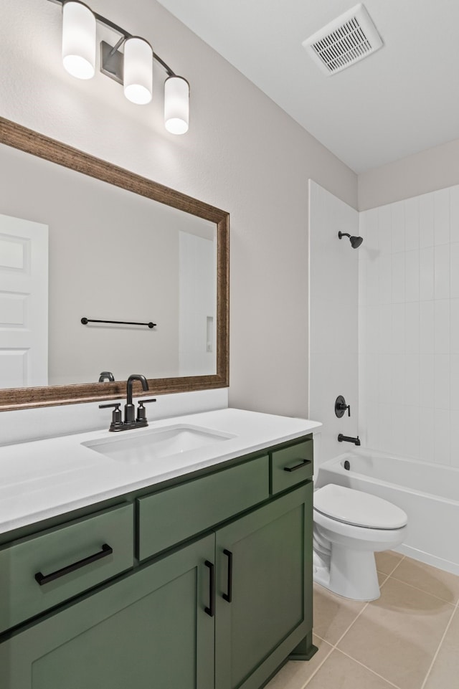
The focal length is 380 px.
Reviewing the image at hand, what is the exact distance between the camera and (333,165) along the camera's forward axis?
2674 mm

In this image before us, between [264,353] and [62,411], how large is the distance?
3.63ft

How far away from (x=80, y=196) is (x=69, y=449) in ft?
2.74

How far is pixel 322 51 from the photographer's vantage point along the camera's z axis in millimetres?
1751

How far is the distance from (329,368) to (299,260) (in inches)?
31.1

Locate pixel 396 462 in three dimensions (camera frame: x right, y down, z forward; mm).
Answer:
(1176, 830, 2652)

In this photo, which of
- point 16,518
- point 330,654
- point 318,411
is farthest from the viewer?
point 318,411

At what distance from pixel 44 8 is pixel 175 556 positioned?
1.65 meters

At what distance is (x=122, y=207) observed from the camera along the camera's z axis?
4.62ft

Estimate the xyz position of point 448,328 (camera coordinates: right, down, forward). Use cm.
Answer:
(148, -11, 254)

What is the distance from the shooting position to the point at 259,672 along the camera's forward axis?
119 centimetres

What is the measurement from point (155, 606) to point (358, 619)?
1.25 metres

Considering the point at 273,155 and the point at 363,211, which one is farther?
the point at 363,211

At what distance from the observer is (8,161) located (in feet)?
3.66

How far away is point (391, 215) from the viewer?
282cm

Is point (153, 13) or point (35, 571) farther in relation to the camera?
point (153, 13)

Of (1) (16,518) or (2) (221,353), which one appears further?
(2) (221,353)

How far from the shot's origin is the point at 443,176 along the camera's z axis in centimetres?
257

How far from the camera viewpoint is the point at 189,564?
0.95 meters

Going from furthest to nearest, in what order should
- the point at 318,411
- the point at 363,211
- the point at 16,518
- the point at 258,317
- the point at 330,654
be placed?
the point at 363,211 > the point at 318,411 > the point at 258,317 > the point at 330,654 > the point at 16,518

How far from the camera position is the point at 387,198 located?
2844mm

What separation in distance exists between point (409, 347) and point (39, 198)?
2498mm

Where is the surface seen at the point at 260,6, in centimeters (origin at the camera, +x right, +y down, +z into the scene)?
(13, -138, 154)
